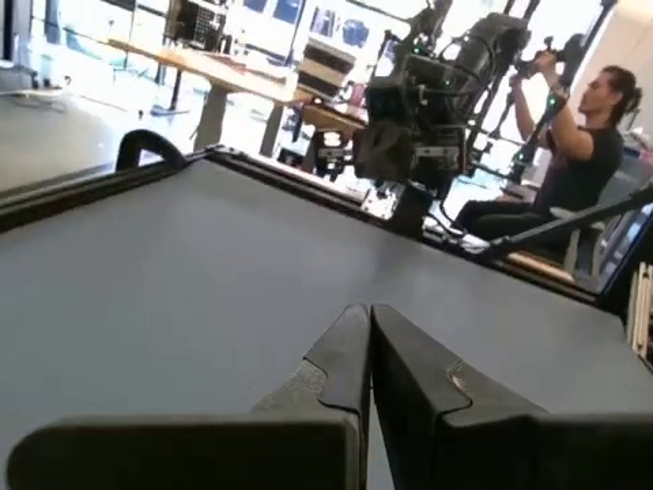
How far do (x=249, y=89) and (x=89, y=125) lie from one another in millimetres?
1720

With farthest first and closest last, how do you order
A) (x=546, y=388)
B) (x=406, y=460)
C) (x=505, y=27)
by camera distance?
(x=505, y=27) → (x=546, y=388) → (x=406, y=460)

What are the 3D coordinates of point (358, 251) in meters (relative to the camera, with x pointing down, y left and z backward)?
(0.008, -0.043, -0.601)

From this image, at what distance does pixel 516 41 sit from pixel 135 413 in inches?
27.76

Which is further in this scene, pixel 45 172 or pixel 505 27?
pixel 45 172

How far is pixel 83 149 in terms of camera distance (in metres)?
2.428

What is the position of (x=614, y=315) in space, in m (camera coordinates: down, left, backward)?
(0.113, -0.466, -0.705)

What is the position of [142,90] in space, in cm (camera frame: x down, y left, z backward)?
(-122.1, 145.7, -347.7)

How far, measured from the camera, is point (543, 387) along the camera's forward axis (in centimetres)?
43.9

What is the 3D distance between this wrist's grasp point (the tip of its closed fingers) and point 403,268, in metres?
0.497

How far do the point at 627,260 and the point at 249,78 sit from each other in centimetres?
156.5

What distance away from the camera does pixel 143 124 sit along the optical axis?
3.063 metres

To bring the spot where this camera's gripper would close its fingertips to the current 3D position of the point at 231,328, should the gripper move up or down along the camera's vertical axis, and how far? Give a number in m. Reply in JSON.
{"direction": "down", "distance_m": 0.049}

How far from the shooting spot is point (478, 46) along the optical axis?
632 millimetres

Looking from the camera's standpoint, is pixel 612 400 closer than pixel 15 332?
No

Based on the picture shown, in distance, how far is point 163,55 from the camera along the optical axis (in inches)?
63.67

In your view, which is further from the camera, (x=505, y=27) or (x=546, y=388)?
(x=505, y=27)

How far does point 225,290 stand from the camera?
0.408m

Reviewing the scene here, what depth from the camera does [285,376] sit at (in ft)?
1.088

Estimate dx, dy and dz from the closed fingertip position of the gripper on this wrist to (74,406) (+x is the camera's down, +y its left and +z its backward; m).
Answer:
(0.072, 0.155, -0.141)

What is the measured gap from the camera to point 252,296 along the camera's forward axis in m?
0.416

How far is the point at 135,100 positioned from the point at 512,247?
338.1 centimetres

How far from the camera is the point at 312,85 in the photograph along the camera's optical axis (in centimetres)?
198.0

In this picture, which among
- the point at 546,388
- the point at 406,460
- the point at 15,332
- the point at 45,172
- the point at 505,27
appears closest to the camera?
the point at 406,460

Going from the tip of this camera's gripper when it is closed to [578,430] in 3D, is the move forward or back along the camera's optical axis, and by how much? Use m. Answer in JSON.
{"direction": "back", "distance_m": 0.074}

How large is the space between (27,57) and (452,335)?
3846mm

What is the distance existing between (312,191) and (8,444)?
0.569m
